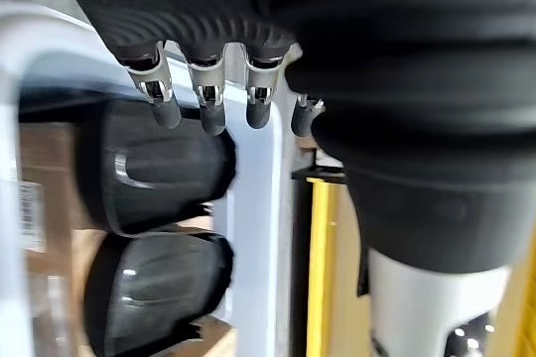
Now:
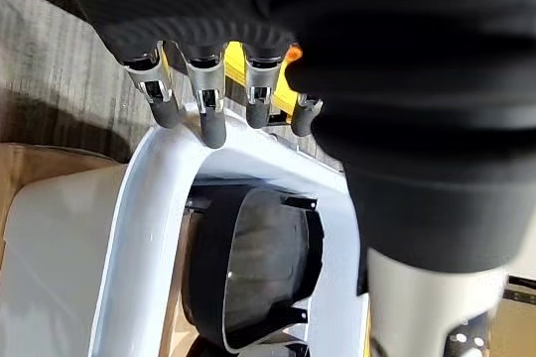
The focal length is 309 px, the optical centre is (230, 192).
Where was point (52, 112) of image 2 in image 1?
out of view
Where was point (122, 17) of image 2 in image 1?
on the gripper
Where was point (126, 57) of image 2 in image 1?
on the gripper
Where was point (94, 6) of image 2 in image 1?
on the gripper
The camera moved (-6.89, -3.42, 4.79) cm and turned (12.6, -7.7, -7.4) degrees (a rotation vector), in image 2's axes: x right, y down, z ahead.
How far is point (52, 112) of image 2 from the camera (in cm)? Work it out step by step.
In image 1: out of view, so can't triangulate
Estimated depth ≈ 61.0 cm
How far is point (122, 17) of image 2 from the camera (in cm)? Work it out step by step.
In image 1: it moves with the camera, so can't triangulate
Estimated depth ≈ 7.7 cm
